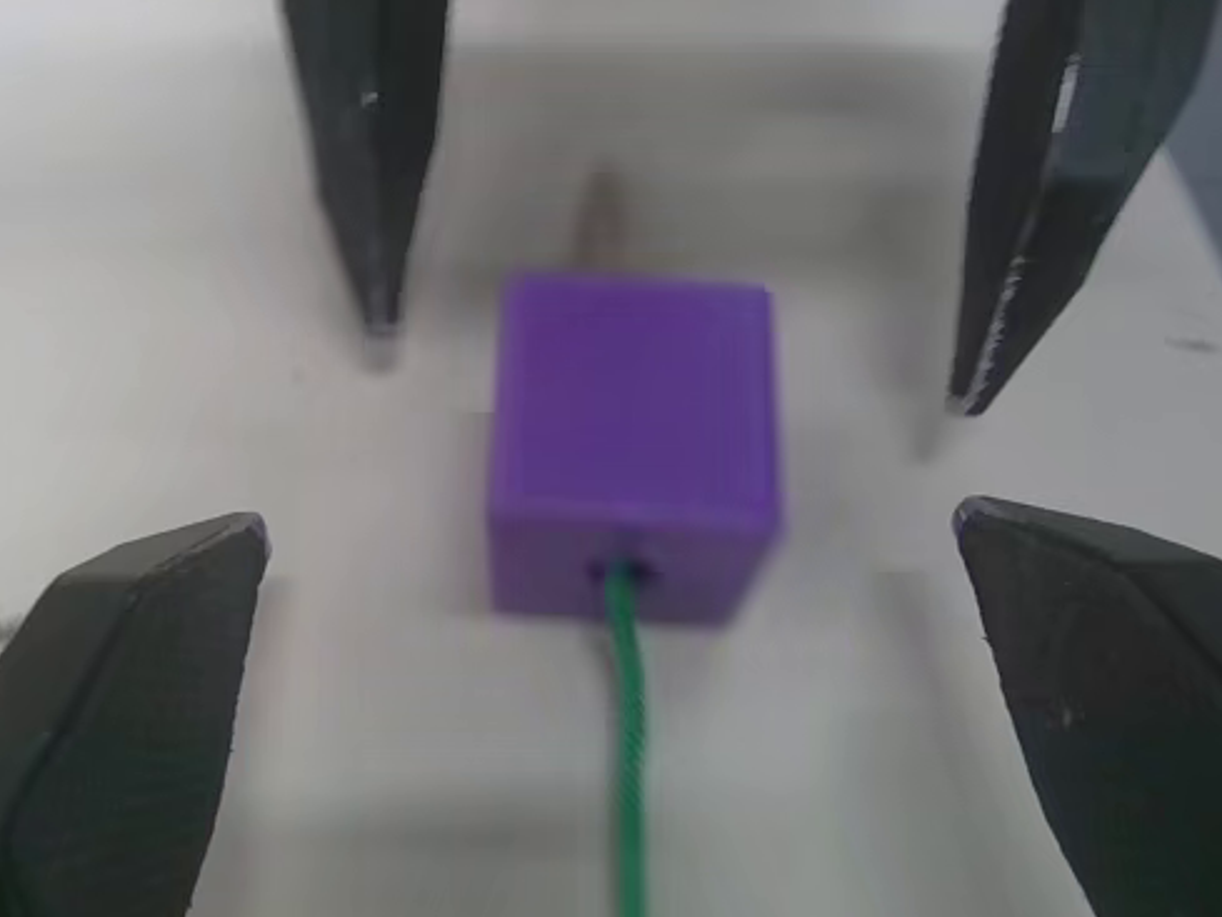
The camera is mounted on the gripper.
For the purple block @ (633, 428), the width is 2.8cm.
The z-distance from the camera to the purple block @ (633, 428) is 9.7cm.
